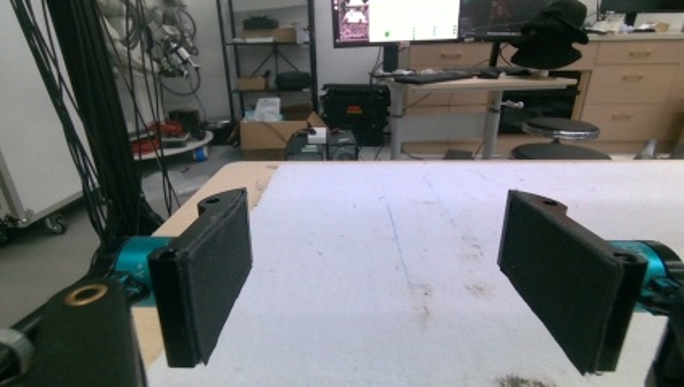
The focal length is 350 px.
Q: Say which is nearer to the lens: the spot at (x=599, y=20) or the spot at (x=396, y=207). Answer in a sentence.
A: The spot at (x=396, y=207) is in front.
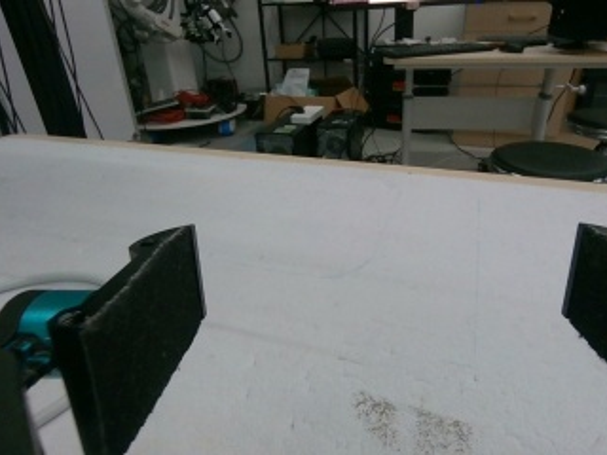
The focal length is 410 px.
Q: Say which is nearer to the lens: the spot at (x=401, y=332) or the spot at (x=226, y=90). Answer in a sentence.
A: The spot at (x=401, y=332) is in front.
